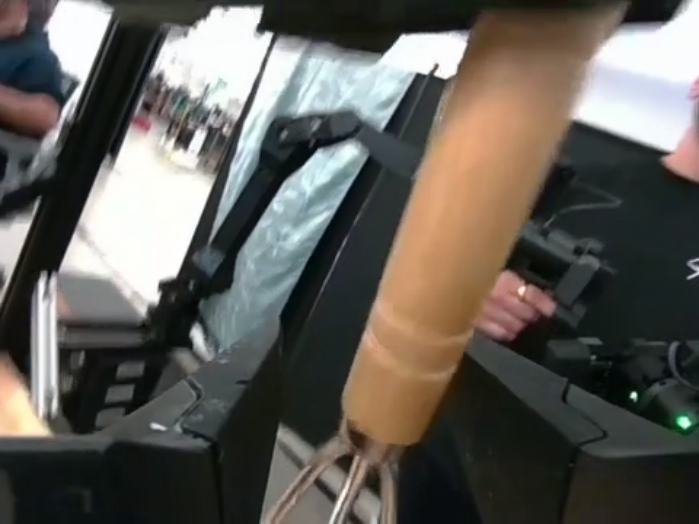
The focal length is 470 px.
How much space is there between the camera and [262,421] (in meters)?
0.082

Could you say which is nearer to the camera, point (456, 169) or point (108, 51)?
point (456, 169)

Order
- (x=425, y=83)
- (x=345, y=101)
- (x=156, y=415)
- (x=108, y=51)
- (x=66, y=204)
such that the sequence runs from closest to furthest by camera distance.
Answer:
(x=156, y=415), (x=108, y=51), (x=66, y=204), (x=425, y=83), (x=345, y=101)

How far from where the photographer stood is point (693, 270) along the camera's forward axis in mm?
676

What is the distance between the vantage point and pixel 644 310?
0.694 metres

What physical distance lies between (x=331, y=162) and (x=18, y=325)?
1799 millimetres

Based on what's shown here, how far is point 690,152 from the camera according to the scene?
0.765m

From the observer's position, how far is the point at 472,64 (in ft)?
0.215

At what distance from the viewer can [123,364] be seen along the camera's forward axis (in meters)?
0.670

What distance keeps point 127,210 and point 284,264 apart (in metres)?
1.988

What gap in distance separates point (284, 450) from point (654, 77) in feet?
6.989

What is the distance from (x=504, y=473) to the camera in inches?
2.95

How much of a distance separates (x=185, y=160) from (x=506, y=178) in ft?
11.930

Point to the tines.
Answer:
(345, 497)

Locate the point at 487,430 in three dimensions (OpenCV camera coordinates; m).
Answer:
(0.023, 0.028, 0.080)

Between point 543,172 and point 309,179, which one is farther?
point 309,179

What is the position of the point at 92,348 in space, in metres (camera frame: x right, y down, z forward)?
(-0.355, 0.120, 0.623)

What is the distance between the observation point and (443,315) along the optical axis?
76mm

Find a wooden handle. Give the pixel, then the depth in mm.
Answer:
(450, 249), 72 mm
